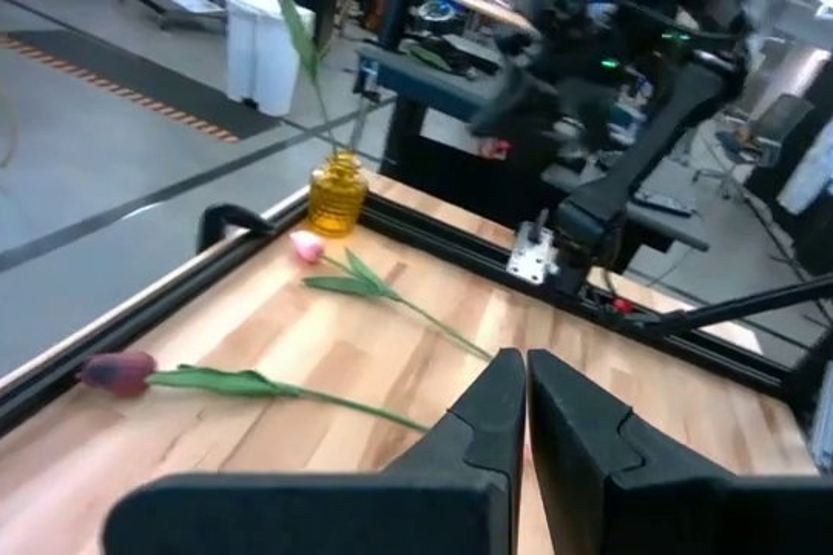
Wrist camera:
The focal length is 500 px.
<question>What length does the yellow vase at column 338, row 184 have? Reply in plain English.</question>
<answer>It's about 107 mm long.</answer>
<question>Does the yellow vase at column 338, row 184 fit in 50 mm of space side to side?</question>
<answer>no</answer>
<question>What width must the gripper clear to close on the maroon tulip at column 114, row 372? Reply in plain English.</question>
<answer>Approximately 31 mm.</answer>
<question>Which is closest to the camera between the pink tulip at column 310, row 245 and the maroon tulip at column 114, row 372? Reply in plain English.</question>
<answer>I'd say the maroon tulip.</answer>
